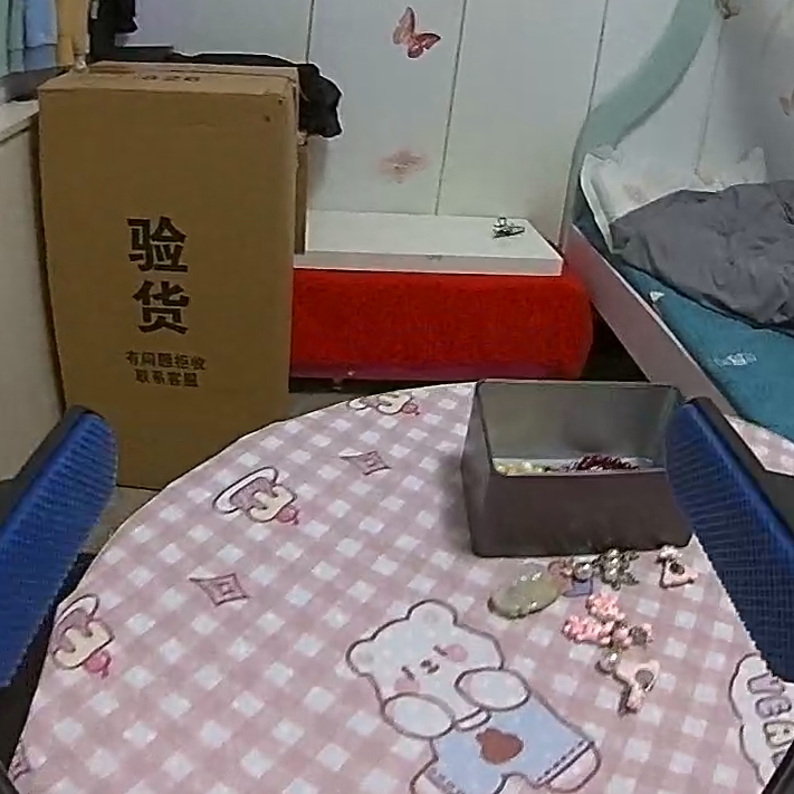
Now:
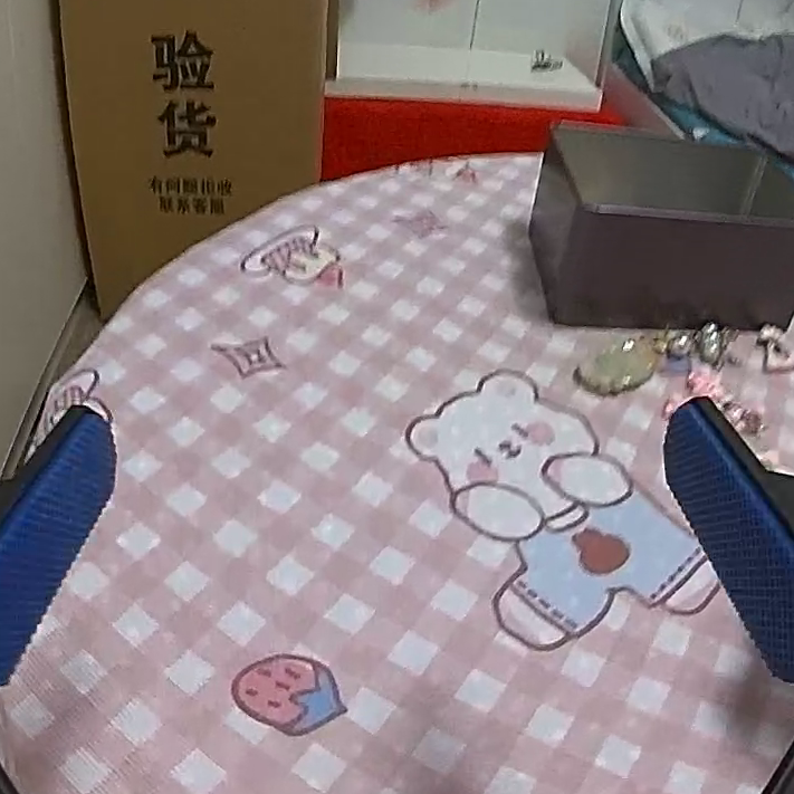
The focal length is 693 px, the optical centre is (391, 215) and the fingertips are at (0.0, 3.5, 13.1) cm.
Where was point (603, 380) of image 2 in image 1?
[513, 606]
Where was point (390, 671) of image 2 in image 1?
out of view
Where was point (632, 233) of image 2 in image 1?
[536, 490]
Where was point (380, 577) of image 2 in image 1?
[323, 766]
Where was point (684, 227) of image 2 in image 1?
[579, 481]
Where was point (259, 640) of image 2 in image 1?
out of view
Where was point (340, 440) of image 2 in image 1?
[293, 660]
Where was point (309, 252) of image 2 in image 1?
[270, 492]
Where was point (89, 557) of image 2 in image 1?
[102, 742]
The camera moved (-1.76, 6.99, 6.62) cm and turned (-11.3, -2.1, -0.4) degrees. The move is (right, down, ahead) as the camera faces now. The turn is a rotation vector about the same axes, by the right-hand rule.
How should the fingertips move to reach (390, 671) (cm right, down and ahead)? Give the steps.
In image 1: out of view, so can't triangulate
Depth by eye ≈ 17.5 cm
Right of the camera ≈ 0.0 cm
Down from the camera ≈ 13.7 cm
From the fingertips = (right, down, depth) - fingertips = (0.0, 13.7, 17.5) - (0.0, 3.5, 13.1) = (0.0, 10.2, 4.4) cm
Between the fingers? no
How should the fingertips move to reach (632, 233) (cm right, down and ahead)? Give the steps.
In image 1: (536, 490)
Lens distortion: too large to triangulate
Depth by eye ≈ 30.1 cm
Right of the camera ≈ 11.0 cm
Down from the camera ≈ 0.8 cm
From the fingertips = (right, down, depth) - fingertips = (11.0, 0.8, 30.1) - (0.0, 3.5, 13.1) = (11.0, -2.7, 17.0) cm
Between the fingers? no
